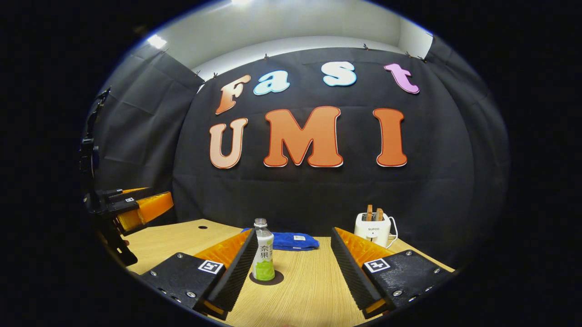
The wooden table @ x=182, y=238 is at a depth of 39.5 cm.
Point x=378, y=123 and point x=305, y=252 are 62.9 cm apart.
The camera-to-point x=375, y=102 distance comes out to 50.9 cm.
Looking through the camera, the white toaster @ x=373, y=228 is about 33.3 cm away.
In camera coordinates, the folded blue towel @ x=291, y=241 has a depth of 48.0 cm.
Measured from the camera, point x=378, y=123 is 50.0 cm away.
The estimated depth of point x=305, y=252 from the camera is 43.2 cm.
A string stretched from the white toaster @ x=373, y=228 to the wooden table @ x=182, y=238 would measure 69.0 cm.
